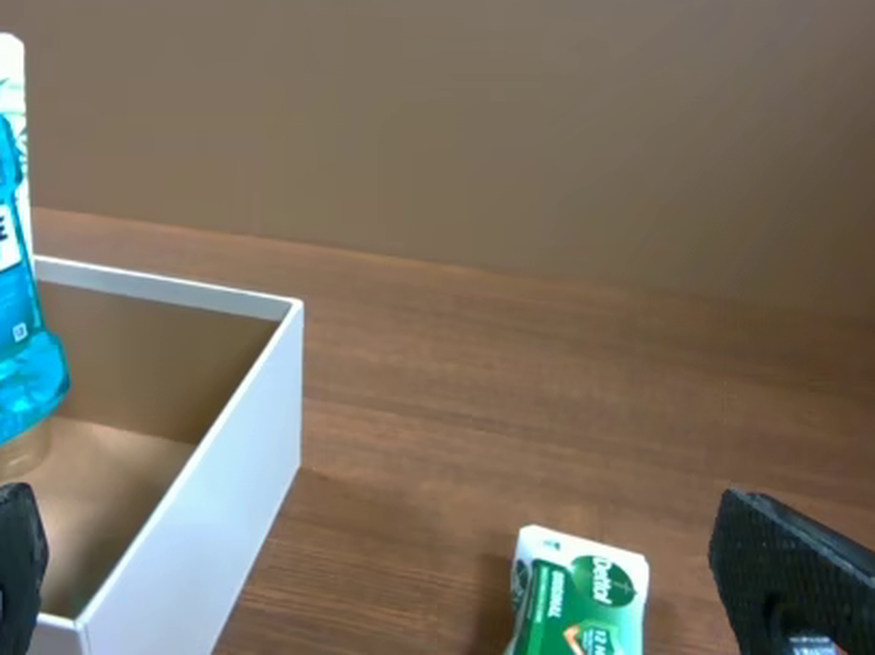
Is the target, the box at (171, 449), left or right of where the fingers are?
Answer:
Left.
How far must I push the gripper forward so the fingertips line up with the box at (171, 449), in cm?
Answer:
Roughly 23.2 centimeters.
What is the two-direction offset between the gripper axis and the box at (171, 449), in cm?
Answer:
12.4 centimeters left and 17.9 centimeters down.
